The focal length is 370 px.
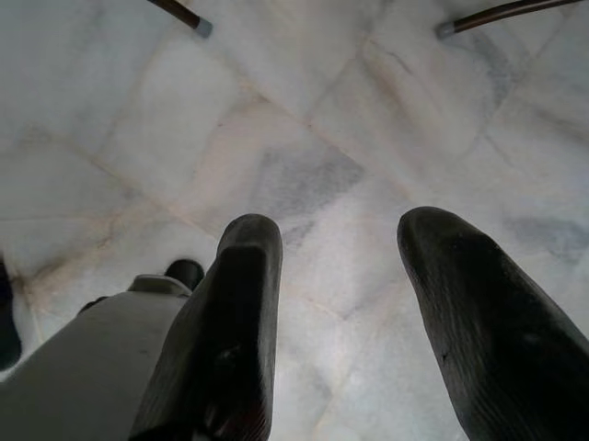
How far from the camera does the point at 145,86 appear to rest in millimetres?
599

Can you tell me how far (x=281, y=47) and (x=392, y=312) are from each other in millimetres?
502

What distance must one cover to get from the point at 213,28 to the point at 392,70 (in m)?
0.319

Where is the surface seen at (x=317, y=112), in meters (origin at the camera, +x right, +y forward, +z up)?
(0.036, 0.645, 0.180)

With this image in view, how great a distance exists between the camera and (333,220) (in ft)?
2.130

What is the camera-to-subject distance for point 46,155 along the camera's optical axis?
0.578m

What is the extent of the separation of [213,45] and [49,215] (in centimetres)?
37.8

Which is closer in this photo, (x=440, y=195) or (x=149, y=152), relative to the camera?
(x=149, y=152)

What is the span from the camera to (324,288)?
0.645 m

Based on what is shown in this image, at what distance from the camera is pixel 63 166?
582 mm

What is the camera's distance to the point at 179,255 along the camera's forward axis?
60.8 centimetres

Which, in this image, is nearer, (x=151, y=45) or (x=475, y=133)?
(x=151, y=45)

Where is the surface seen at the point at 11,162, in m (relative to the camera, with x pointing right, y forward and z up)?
(-0.439, 0.571, 0.084)

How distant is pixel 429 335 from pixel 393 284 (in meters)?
0.604

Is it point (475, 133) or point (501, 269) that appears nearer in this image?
point (501, 269)

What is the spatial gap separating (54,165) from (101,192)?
0.081m

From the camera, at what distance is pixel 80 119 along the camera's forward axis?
58.5 centimetres

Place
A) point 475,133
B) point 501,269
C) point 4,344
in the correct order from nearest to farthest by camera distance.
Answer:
point 501,269
point 4,344
point 475,133

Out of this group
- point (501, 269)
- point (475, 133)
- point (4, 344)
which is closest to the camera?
point (501, 269)

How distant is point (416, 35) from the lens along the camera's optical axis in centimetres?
67.7

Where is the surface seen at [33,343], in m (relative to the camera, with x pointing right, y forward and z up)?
(-0.410, 0.577, -0.198)

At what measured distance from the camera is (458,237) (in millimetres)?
77

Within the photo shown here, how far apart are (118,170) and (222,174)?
16.4cm
